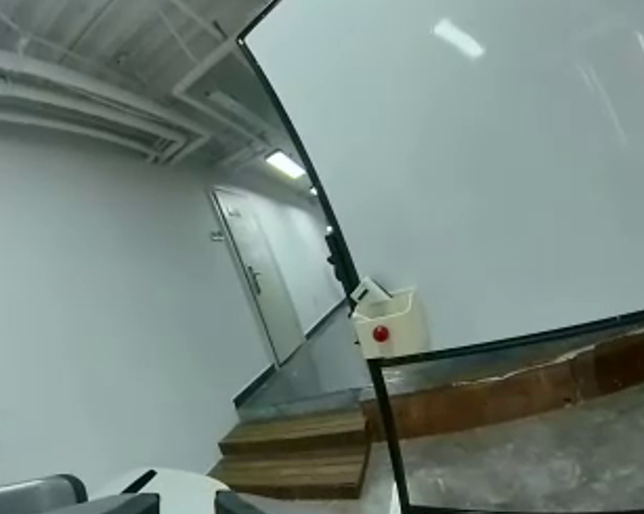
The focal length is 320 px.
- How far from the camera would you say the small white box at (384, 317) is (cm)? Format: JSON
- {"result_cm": 64}
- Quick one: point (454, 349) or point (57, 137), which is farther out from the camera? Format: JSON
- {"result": "point (57, 137)"}
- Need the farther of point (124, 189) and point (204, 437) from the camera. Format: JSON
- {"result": "point (124, 189)"}
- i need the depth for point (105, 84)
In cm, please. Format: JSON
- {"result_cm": 156}
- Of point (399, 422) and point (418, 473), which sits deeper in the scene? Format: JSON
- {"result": "point (399, 422)"}
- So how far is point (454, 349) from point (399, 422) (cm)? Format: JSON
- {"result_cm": 137}
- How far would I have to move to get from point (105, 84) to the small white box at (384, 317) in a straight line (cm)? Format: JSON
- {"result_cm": 198}
